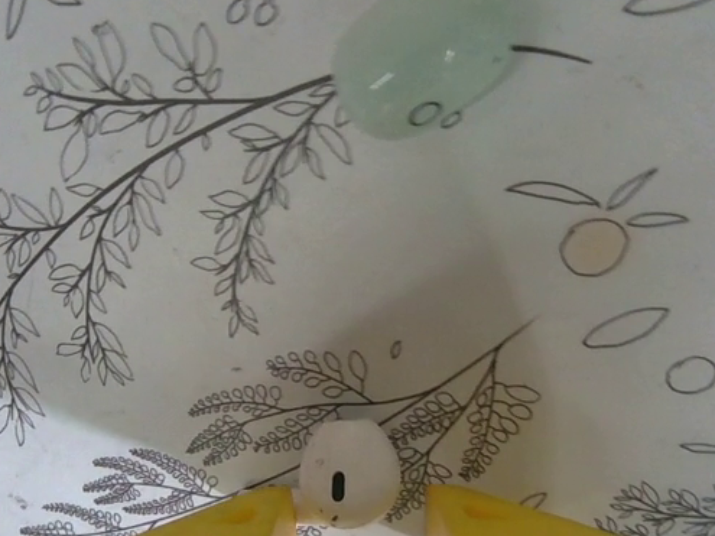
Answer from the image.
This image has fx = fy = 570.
**Question:** What's the pale white earbud's width? (Unit: m) Just the number.
**Answer:** 0.016

**Question:** Give me the direct distance from the mint pebble seen at x=423, y=25 to the pale white earbud seen at x=348, y=476. (Unit: m) Just the number.
**Answer:** 0.063

